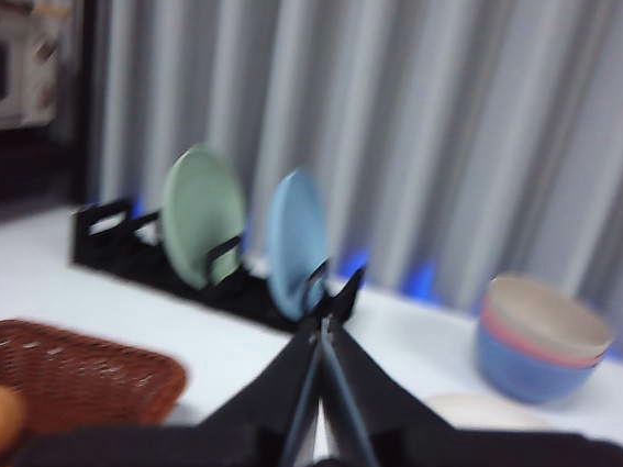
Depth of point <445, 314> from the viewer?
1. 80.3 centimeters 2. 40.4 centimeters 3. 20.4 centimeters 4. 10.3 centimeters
1
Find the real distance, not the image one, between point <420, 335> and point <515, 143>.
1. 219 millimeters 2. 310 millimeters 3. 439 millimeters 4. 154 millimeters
2
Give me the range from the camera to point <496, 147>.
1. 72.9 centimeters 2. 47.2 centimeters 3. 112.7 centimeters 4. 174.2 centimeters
1
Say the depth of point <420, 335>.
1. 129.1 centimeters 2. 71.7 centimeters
2
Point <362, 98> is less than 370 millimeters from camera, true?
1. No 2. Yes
1
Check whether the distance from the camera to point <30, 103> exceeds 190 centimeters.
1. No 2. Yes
1
